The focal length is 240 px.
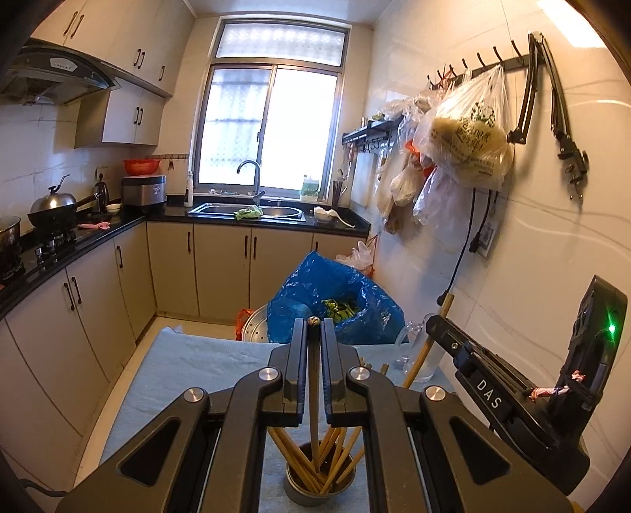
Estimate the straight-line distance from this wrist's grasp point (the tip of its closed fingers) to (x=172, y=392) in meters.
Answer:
0.408

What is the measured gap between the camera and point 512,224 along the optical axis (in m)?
0.449

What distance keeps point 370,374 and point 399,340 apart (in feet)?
1.533

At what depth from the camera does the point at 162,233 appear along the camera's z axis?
4.315ft

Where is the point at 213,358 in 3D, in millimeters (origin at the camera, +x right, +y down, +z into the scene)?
(-218, 208, 465)

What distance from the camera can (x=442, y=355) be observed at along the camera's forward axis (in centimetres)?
46.7

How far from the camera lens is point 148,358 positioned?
407mm

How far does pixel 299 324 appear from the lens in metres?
0.116

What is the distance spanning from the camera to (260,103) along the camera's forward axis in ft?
5.505

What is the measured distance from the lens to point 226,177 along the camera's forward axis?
1880 mm

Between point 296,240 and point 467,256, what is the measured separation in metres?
1.004

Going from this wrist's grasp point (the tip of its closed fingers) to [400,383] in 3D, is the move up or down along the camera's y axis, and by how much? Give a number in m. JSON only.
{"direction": "down", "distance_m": 0.238}

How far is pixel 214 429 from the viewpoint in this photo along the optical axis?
0.057m

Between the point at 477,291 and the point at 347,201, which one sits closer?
the point at 477,291

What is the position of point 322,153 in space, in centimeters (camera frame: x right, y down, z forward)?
(6.6, -91.1, 187.5)

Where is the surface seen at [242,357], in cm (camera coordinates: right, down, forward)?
(-15.8, 20.8, 48.9)

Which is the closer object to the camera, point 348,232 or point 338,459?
point 338,459

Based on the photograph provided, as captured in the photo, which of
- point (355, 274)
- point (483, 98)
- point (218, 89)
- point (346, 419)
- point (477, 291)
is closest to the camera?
point (346, 419)

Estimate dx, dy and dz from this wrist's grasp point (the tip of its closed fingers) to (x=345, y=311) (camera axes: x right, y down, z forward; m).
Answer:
(0.114, 0.143, 0.736)

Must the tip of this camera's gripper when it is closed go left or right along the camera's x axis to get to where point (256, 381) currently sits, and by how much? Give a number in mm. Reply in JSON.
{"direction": "left", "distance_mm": 19}

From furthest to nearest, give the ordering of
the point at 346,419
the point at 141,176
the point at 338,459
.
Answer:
the point at 141,176, the point at 338,459, the point at 346,419

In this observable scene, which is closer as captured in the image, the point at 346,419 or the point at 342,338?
the point at 346,419

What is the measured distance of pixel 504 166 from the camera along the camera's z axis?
0.408 meters

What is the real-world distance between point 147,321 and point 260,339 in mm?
1104

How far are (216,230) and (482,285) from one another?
53.04 inches

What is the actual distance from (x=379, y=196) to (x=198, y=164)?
5.089 feet

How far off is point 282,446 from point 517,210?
26.08 inches
